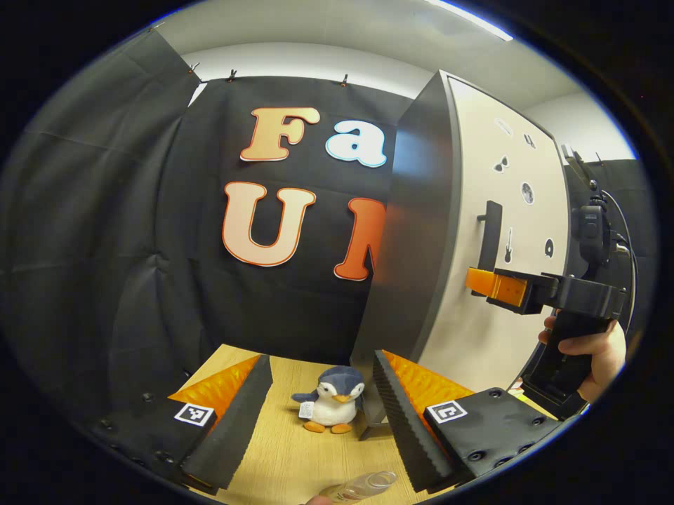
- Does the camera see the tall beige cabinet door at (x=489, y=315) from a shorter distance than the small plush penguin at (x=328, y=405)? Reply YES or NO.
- YES
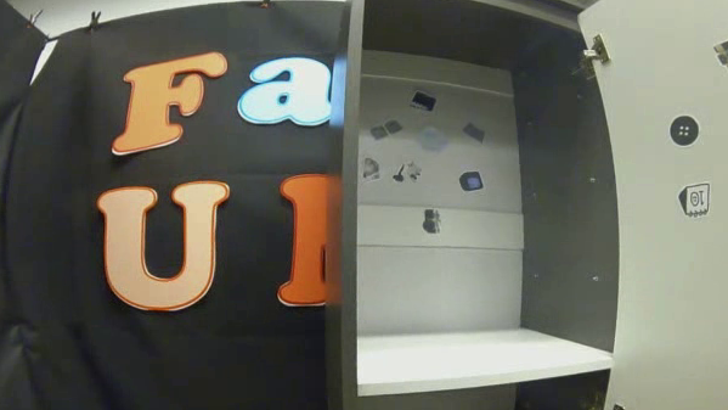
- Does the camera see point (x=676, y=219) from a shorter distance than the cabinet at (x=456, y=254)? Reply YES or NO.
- YES
